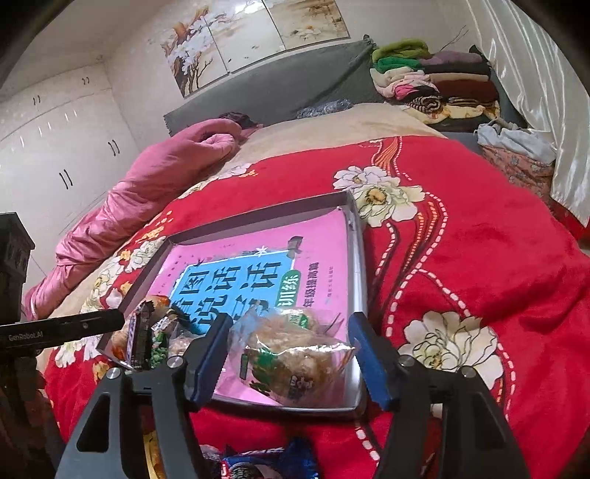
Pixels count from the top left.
### what is distance between the point at x=294, y=125 and the point at x=311, y=437
A) 868 millimetres
B) 1407 millimetres
B

### Give me the range from the camera to the point at x=311, y=437.
A) 99 millimetres
B) 167 millimetres
A

### How far is the point at x=294, y=125 from where the picture was taken?
A) 1188 millimetres
B) 1823 millimetres
A

### Which of the point at x=379, y=122 and the point at x=218, y=243 is at the greater distance from the camera?
A) the point at x=379, y=122
B) the point at x=218, y=243
A

### Tell me how far it is between the point at x=181, y=147 and the point at x=379, y=122.
A) 159 millimetres
B) 74 millimetres
C) 733 millimetres
D) 342 millimetres
C

